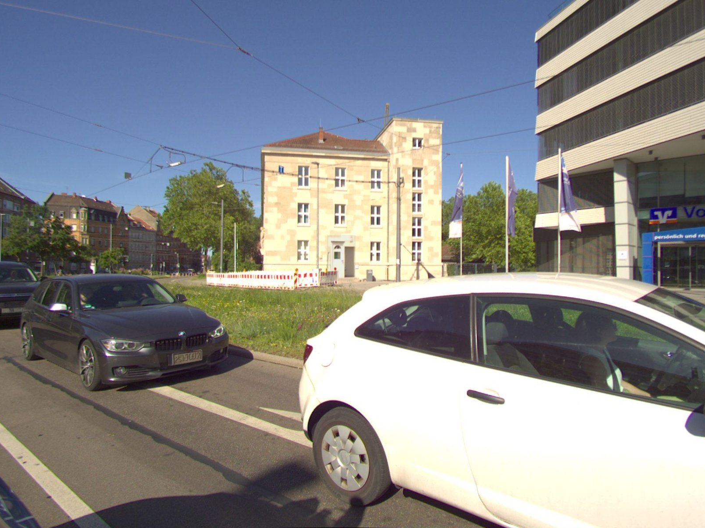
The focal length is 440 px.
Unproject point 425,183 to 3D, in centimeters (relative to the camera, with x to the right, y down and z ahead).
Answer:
(710, -764, 4306)

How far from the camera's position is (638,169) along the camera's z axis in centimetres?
3025

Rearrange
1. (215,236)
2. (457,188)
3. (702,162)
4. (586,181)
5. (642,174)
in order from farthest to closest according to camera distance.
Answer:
(215,236)
(586,181)
(642,174)
(702,162)
(457,188)

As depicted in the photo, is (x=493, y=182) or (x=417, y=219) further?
(x=493, y=182)

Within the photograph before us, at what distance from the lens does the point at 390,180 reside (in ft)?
141

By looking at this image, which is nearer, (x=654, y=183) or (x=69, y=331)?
(x=69, y=331)

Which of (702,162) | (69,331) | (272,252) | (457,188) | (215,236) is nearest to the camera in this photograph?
(69,331)

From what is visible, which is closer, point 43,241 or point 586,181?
point 586,181

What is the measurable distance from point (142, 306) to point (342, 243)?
37.0m

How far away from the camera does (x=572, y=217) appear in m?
21.0

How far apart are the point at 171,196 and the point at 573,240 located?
174 ft

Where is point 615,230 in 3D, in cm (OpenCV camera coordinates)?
(1852, -228, 3165)

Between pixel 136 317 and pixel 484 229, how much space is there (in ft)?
211

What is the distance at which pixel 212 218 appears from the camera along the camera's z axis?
6464 centimetres

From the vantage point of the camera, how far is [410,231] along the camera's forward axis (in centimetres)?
4262

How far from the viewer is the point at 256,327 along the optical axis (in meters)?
9.13

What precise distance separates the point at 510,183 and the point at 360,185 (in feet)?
71.3

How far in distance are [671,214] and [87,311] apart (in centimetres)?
3309

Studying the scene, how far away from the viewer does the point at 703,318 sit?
1.81m

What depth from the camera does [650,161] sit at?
2971 centimetres

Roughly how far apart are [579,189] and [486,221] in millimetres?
32391

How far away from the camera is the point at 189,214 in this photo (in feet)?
210

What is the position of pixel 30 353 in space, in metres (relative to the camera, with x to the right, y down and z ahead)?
(-5.18, 1.40, 6.89)
